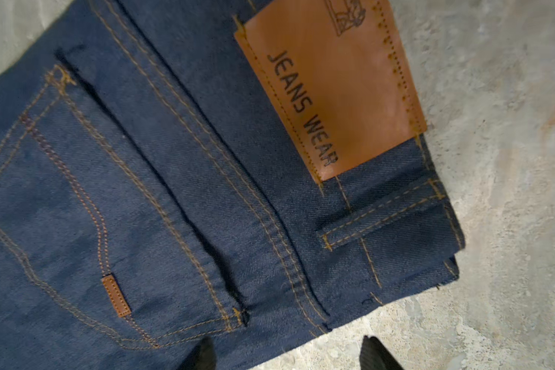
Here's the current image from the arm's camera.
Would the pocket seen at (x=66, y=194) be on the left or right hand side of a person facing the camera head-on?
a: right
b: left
a: right
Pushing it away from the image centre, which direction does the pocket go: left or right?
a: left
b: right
a: left
